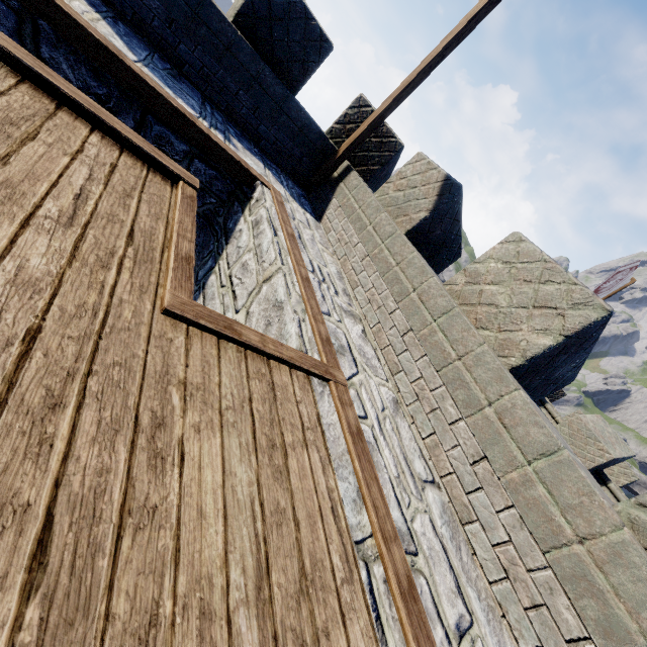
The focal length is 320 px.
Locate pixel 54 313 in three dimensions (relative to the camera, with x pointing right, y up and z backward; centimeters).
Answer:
(-102, 4, -122)

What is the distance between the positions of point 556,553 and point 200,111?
6046 millimetres

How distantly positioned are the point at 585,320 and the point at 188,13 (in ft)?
20.3

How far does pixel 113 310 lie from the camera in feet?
4.70

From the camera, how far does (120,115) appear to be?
12.9ft

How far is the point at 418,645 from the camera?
1518 mm

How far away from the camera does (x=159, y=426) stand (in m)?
1.27

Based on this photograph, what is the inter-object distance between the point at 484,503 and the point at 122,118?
5.62 meters

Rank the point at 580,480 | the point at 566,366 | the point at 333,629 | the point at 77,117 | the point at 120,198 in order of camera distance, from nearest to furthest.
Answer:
the point at 333,629 → the point at 120,198 → the point at 77,117 → the point at 580,480 → the point at 566,366

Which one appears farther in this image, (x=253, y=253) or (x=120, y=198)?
(x=253, y=253)

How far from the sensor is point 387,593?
5.32 ft

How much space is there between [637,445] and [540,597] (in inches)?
4407

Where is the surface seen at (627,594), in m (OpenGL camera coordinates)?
(1.84, -1.64, -1.96)

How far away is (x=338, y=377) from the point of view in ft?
8.37

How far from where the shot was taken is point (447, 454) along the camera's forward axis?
2.94m

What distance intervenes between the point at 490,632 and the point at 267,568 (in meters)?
1.86

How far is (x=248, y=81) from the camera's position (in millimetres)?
5168

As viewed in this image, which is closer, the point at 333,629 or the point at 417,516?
the point at 333,629

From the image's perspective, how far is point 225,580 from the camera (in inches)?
43.7

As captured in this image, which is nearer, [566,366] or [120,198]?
[120,198]

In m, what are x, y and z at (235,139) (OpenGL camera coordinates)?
(-1.37, 2.86, -5.02)

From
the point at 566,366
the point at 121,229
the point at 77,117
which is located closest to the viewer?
the point at 121,229

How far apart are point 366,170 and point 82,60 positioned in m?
4.63
